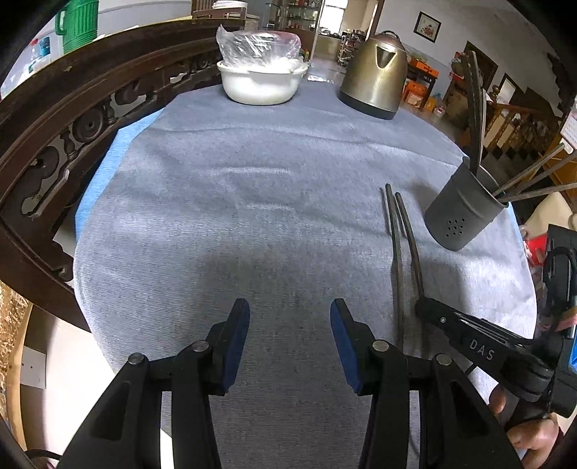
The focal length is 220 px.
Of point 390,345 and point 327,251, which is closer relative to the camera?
point 390,345

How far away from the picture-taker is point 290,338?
0.521ft

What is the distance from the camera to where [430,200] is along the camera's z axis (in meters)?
0.282

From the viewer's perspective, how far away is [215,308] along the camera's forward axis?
0.163m

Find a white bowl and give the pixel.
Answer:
(260,85)

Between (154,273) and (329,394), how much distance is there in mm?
175

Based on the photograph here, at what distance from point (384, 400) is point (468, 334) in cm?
9.2

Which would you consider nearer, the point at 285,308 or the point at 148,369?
the point at 148,369

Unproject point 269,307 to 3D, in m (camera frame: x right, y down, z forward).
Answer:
(-0.014, 0.047, 0.170)

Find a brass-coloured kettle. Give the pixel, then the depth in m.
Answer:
[375,77], 0.354 m

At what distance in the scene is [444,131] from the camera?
2.477 meters

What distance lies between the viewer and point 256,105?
366 millimetres

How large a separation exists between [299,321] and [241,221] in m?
0.106

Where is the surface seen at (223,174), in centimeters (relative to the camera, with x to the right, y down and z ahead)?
(-7.5, -8.5, 24.1)

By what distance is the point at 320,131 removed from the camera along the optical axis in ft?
1.091

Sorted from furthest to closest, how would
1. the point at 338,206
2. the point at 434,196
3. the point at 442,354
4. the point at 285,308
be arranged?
1. the point at 434,196
2. the point at 338,206
3. the point at 285,308
4. the point at 442,354

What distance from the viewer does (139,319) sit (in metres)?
0.145

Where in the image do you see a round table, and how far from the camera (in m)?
[252, 202], 0.224 m

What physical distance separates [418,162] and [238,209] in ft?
1.130

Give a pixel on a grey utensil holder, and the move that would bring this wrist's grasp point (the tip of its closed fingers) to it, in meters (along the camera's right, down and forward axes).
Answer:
(459, 216), offset (0.196, -0.070, 0.065)

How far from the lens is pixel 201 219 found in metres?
0.203
